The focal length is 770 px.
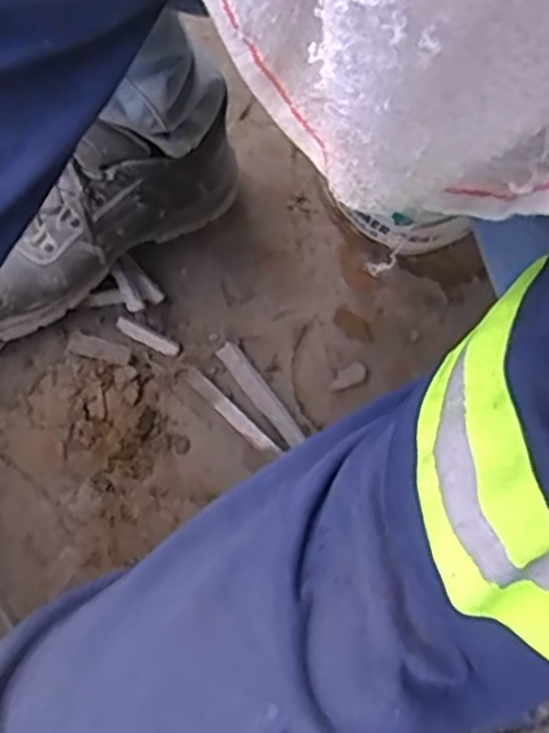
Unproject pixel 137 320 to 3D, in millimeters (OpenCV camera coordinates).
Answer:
(-117, -39, 646)

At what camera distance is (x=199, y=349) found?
2.168ft

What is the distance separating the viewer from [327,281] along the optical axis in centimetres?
69.8

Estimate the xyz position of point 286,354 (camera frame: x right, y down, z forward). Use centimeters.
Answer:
(1.0, -1.0, 66.5)

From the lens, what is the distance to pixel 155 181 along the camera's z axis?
0.54 meters

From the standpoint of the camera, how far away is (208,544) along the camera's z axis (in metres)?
0.29

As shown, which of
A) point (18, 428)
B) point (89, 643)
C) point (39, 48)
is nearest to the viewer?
point (39, 48)

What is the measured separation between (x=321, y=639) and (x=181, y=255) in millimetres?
468

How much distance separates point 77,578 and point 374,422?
1.133 feet

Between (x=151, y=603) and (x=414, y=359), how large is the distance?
1.416 ft

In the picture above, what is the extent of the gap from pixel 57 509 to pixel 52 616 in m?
0.28

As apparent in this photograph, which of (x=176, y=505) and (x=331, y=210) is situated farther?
(x=331, y=210)

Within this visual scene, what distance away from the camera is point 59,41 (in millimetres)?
258

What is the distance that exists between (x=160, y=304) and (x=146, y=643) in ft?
1.36

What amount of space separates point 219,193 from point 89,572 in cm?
31.9

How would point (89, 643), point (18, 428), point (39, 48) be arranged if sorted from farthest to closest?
point (18, 428) > point (89, 643) > point (39, 48)

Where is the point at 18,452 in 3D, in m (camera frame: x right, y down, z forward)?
(-0.196, 0.066, 0.578)

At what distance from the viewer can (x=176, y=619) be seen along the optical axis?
0.901ft

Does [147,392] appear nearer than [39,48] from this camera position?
No

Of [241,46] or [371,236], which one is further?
[371,236]

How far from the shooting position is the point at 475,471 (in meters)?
0.22

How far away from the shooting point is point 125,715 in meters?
0.27

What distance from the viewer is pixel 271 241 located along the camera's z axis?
703mm
